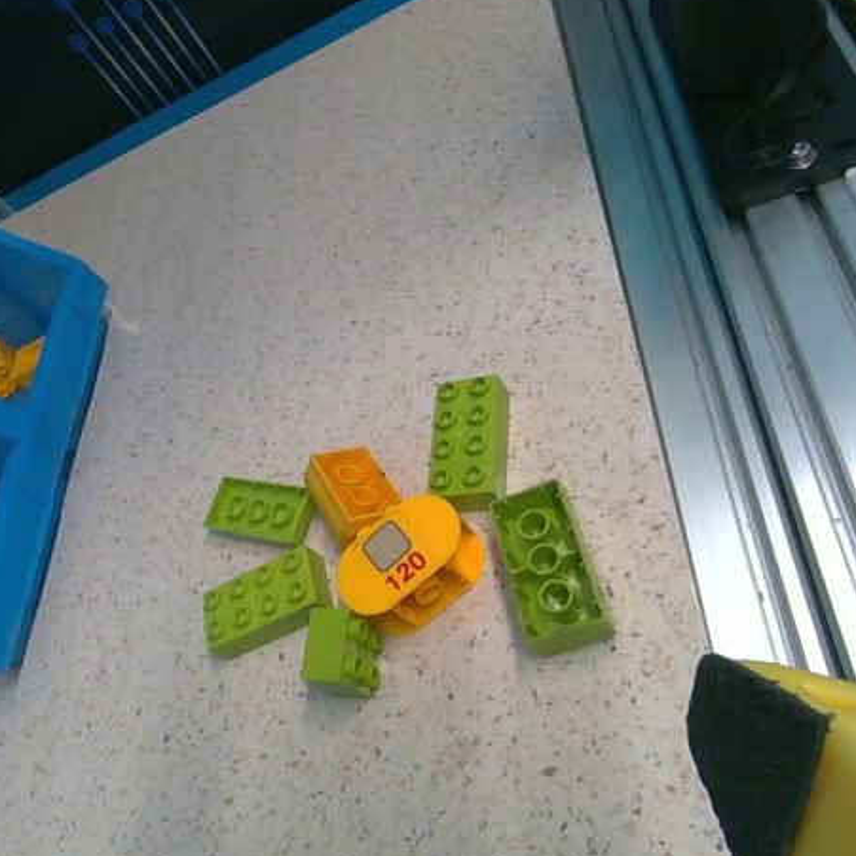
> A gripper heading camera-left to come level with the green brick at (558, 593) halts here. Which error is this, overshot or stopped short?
overshot
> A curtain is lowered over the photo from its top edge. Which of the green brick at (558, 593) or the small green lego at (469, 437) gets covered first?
the small green lego
